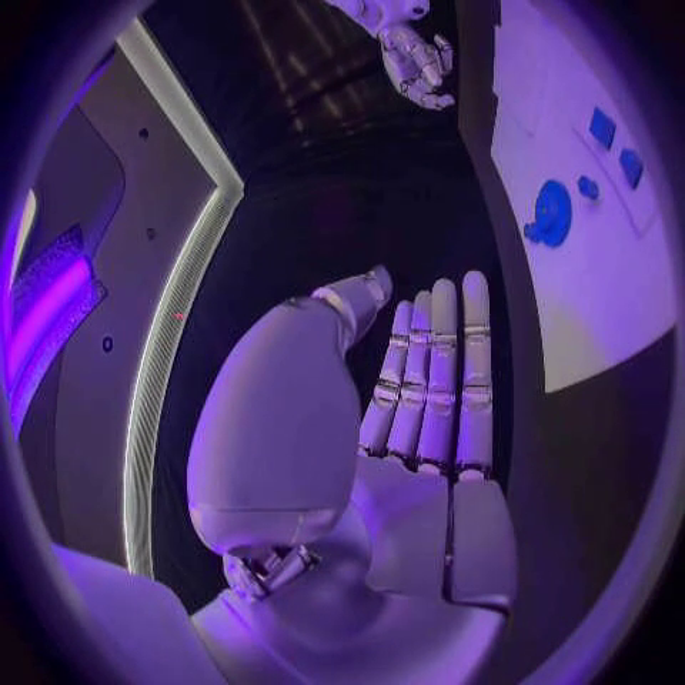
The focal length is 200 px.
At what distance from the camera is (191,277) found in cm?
133.3

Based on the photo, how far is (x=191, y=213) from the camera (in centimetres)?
129.2

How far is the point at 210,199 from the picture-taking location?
1410 mm

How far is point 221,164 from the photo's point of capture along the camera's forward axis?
4.539ft

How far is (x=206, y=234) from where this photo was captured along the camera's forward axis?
1380mm

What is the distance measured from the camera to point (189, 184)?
1202 mm

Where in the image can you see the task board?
(571,273)

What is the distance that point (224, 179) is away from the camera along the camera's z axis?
4.724 feet
